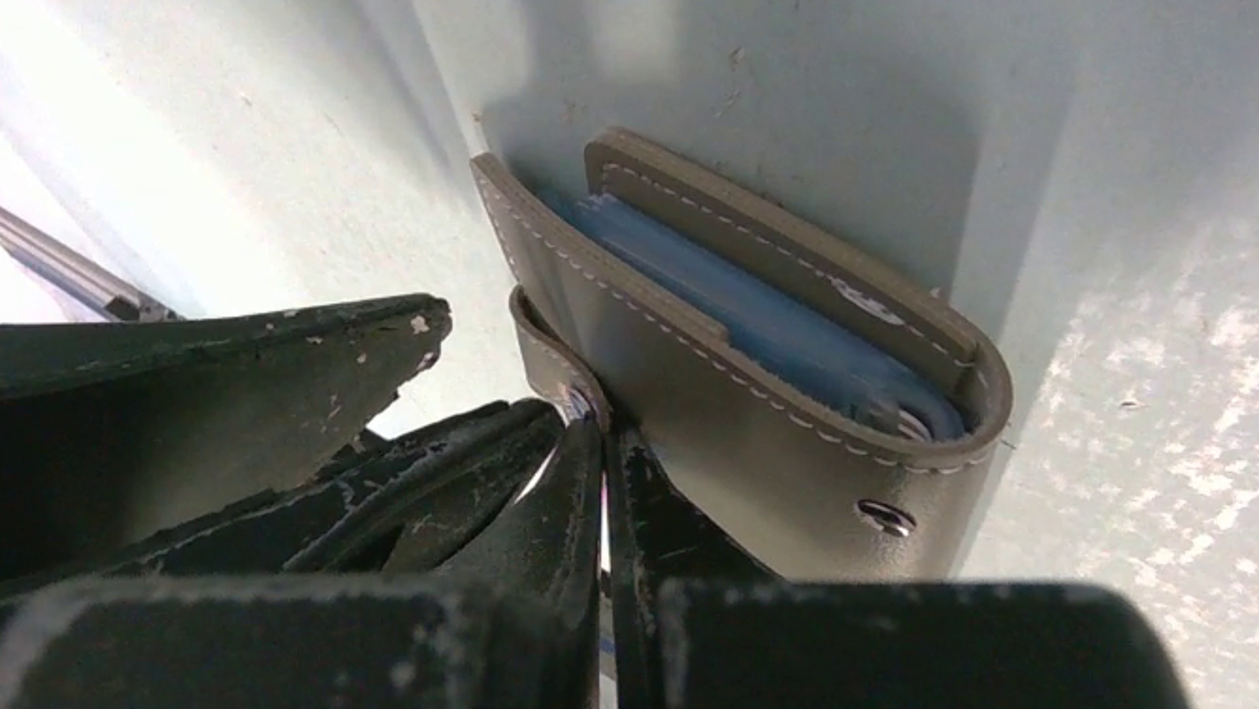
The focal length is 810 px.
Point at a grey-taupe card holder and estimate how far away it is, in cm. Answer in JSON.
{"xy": [847, 498], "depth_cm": 9.1}
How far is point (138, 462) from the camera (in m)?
0.114
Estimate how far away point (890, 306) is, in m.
0.087
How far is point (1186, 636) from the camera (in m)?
0.115
